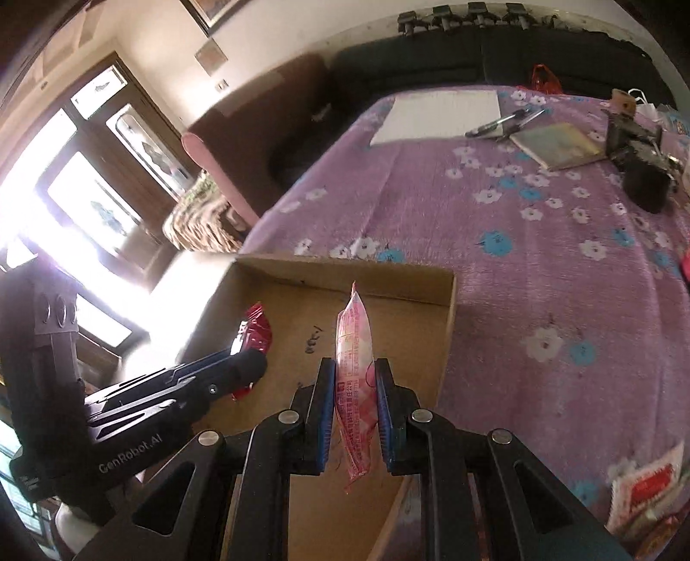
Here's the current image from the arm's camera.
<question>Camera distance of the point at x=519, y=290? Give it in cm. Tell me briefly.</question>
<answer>From the viewpoint of this photo, the point at x=519, y=290 is 15.5 centimetres away.</answer>
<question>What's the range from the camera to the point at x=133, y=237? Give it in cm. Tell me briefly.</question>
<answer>In this image, the depth of the point at x=133, y=237 is roughly 204.8 centimetres.</answer>
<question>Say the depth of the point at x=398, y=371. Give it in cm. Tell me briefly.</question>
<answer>The estimated depth of the point at x=398, y=371 from the camera is 16.0 centimetres.</answer>
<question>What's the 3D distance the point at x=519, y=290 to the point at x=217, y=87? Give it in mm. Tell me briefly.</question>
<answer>Measured point to point, the point at x=519, y=290 and the point at x=217, y=87 are 2654 millimetres apart.</answer>
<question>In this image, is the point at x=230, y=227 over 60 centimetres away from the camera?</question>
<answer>Yes</answer>
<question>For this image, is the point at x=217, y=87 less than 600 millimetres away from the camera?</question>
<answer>No</answer>
